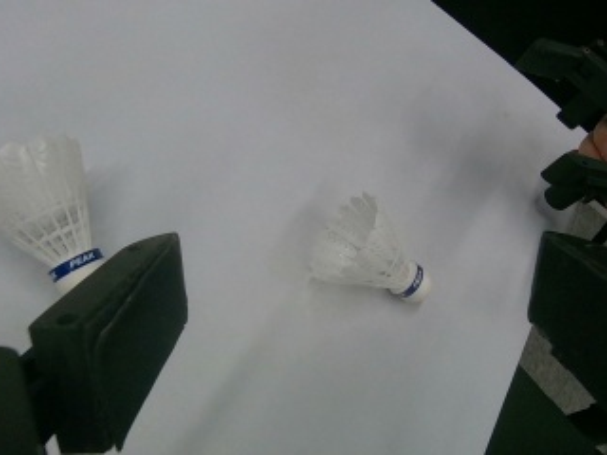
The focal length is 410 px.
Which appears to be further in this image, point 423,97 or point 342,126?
point 423,97

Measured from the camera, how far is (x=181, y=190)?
0.270 meters

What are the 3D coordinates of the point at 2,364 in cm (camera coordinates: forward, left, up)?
(6.2, 4.5, -2.0)

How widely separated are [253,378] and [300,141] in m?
0.177

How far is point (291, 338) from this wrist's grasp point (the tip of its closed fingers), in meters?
0.153

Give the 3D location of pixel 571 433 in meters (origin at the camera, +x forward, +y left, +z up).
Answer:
(0.446, -0.300, -0.230)

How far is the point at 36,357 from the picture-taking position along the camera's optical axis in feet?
0.203

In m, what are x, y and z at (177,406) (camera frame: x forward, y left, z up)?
(0.217, 0.066, -0.094)

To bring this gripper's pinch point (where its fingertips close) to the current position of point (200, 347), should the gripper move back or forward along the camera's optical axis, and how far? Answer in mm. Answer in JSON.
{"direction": "forward", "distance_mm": 120}

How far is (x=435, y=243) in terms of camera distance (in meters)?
0.321

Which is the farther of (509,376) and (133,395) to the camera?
(509,376)

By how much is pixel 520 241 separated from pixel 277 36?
27.9cm

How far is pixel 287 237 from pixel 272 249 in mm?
14

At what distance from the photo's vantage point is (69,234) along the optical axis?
209mm

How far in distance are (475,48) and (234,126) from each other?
0.312 m

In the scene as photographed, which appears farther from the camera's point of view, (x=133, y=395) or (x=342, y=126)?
(x=342, y=126)

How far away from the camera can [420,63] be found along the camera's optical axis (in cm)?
41.2

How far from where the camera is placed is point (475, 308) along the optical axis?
0.306 metres

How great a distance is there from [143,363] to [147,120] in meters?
0.243

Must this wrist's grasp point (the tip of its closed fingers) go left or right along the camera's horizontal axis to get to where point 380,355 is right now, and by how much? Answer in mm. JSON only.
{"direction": "right", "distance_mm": 37}

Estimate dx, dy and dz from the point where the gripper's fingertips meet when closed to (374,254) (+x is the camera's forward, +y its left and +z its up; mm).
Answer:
(125, -28, -8)

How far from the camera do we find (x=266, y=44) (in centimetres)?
35.4

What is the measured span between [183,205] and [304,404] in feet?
0.469

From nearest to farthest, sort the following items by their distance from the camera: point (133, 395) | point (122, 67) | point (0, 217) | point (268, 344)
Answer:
point (133, 395) → point (0, 217) → point (268, 344) → point (122, 67)

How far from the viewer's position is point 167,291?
8.6 centimetres

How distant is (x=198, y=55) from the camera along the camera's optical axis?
0.324 metres

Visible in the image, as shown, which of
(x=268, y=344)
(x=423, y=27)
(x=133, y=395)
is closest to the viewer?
(x=133, y=395)
